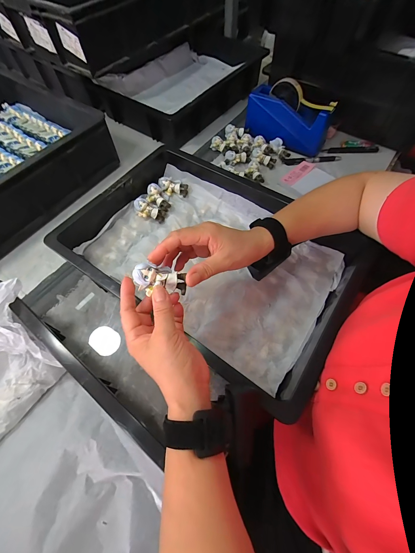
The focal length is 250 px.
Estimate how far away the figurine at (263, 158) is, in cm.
60.2
